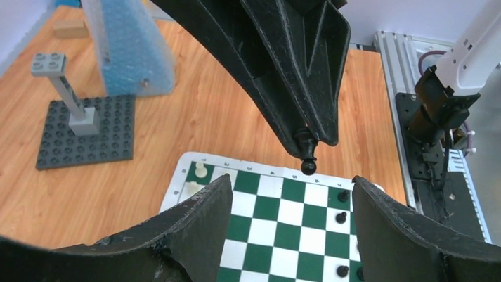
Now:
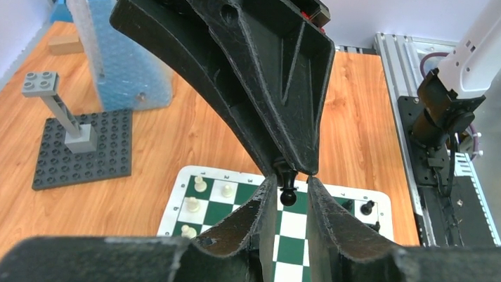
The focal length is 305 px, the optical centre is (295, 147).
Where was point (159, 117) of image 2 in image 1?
[162, 103]
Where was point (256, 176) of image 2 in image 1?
[256, 164]
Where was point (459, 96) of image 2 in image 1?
[455, 93]
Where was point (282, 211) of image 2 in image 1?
[280, 198]
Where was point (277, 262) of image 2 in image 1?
[274, 247]
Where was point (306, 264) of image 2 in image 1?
[302, 250]
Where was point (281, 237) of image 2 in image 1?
[278, 223]
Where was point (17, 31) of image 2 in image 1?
[22, 14]
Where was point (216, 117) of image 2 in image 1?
[218, 106]
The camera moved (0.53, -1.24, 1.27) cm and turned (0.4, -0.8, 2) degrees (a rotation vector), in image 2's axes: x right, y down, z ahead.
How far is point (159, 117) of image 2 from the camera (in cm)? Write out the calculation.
Match in image 1: (162, 103)
Lens distortion: small
Corrected for the turn = (162, 103) rotated by (-0.4, 0.8, -2) degrees = (166, 110)
Parallax in x = 166 − 159 = 7 px, too small to triangulate
Depth ≈ 52.6 cm
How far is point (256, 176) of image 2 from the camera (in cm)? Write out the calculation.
Match in image 1: (256, 164)
Lens distortion: small
Corrected for the turn = (256, 164) rotated by (-0.4, 0.8, -2) degrees = (261, 167)
Parallax in y = 167 − 176 = -9 px, too small to triangulate
Depth ≈ 48.4 cm
